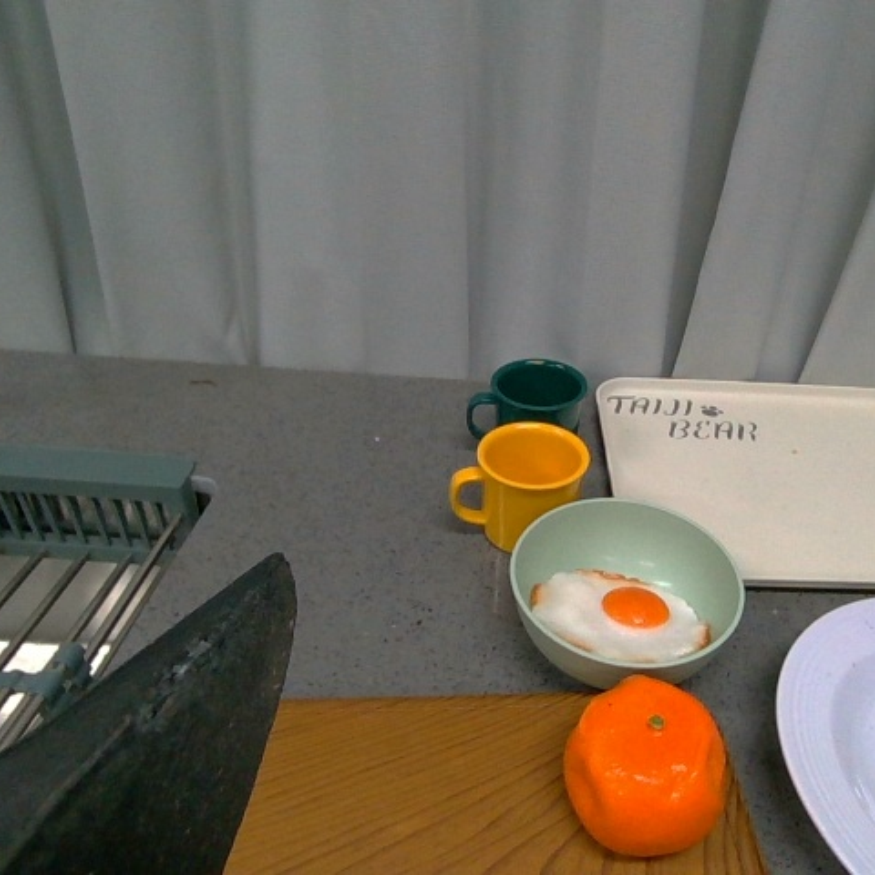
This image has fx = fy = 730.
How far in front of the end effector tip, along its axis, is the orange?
About 5.0 in along the axis.
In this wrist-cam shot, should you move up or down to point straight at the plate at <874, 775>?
Needs to go down.
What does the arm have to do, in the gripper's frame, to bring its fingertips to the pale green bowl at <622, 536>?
The hand-frame displacement from the fingertips to the pale green bowl at <622, 536> is 2.2 in right, 8.9 in down and 12.2 in forward.
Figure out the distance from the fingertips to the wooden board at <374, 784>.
The fingertips are 12.0 in from the wooden board at <374, 784>.
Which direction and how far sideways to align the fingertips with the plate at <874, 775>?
It's 6.9 in right.
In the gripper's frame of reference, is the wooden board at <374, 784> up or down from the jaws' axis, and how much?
The up/down offset of the wooden board at <374, 784> from the tool axis, in the end effector's frame, is 10.0 in down.
